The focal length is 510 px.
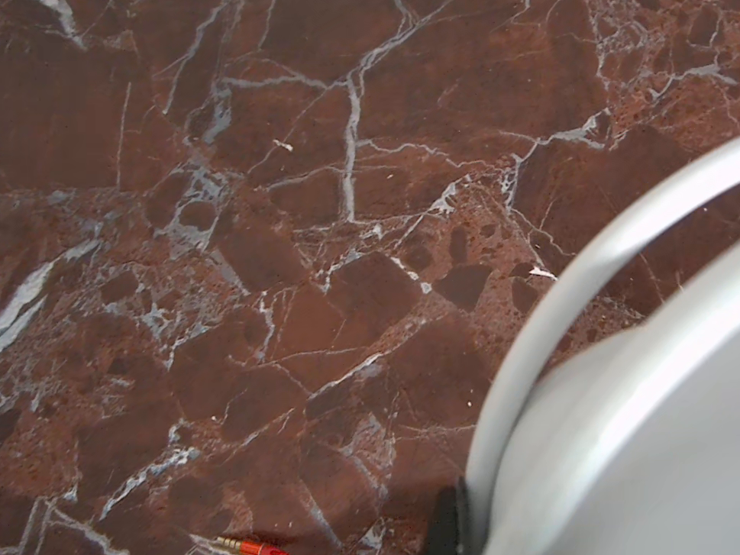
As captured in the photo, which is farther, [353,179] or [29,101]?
[29,101]

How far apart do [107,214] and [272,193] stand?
92 millimetres

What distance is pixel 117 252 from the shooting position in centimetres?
31.9

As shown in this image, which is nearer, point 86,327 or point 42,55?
point 86,327

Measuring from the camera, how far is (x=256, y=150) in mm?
309

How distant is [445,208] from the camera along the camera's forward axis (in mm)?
285

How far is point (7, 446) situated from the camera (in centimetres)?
32.1

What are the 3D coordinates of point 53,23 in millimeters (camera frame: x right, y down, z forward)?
(-184, -144, 340)

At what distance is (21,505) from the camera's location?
1.038ft

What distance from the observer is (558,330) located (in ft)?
0.260

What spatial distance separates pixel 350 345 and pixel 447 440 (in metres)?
0.070

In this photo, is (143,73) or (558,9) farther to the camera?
(143,73)

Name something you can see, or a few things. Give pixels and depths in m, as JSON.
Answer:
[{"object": "red jack plug", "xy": [252, 550], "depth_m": 0.286}]

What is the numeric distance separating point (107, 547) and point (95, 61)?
0.250 m

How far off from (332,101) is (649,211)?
26.4cm

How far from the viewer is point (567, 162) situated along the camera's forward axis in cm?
27.3

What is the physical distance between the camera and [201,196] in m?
0.313

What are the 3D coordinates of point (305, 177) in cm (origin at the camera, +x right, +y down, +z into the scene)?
(-3.4, -5.4, 30.2)
